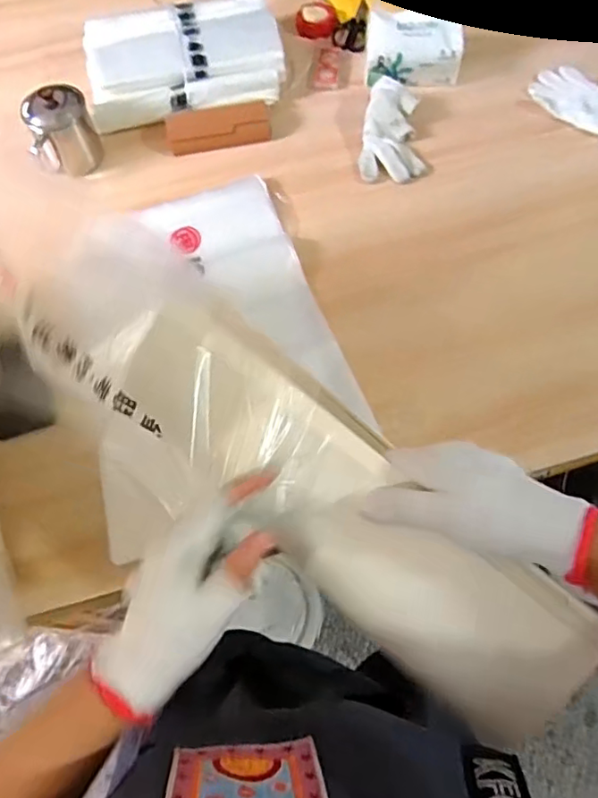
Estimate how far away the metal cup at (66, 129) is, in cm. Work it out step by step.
Endpoints: (45, 85), (80, 177)
Physical size ≈ 14.3 cm
Size in pixels = √((80 - 45)² + (177 - 85)²) = 98 px
Focal length ≈ 560 px
Depth = focal length × physical size / size in pixels = 560 × 14.3 / 98 = 81.7 cm
